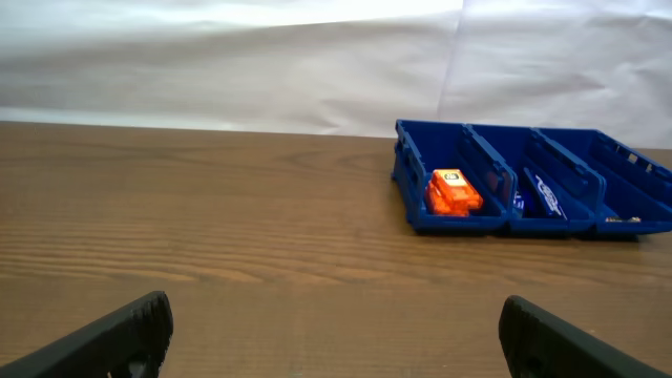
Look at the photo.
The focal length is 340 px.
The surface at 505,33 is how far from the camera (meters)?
0.515 meters, roughly.
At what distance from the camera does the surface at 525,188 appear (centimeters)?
44.5 centimeters or so.
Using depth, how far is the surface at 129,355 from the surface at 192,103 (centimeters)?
Around 54.2 centimeters.
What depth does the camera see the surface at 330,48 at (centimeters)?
Looks like 52.1 centimeters.
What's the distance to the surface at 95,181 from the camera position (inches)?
Looks like 17.5 inches.
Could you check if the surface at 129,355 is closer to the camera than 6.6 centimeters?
No
